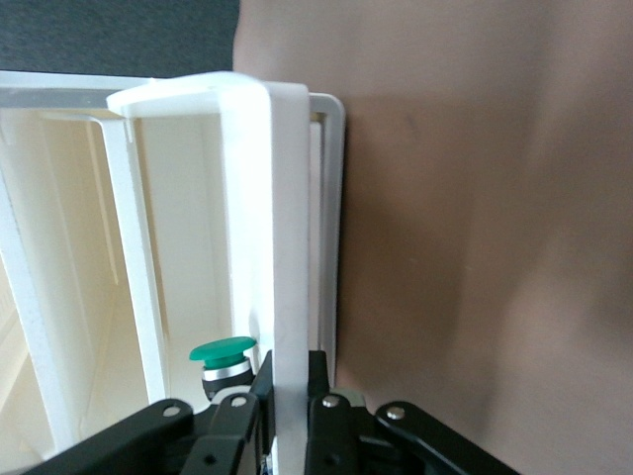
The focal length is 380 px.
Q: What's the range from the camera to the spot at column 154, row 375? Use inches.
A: 10.8 in
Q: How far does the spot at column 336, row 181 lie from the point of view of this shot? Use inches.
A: 11.8 in
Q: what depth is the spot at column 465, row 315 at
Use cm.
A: 18.9 cm
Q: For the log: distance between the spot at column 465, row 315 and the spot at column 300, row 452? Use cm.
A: 10.1 cm
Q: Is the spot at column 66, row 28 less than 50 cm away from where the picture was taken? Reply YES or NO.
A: NO
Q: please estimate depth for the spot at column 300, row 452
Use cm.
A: 14.1 cm
